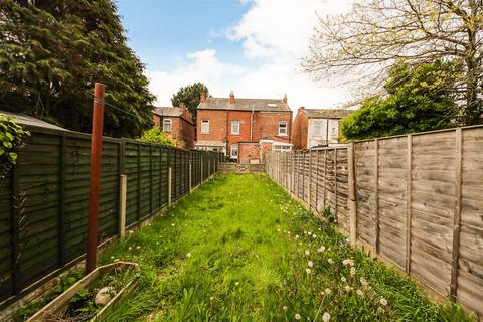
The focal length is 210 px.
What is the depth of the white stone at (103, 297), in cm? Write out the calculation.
Edges: (111, 286), (95, 305)
Real span ≈ 25.9 cm
Apparent span = √((111 − 95)² + (305 − 286)²) = 25 px
Distance from the camera = focal length × real span / apparent span = 210 × 25.9 / 25 = 217.6 cm
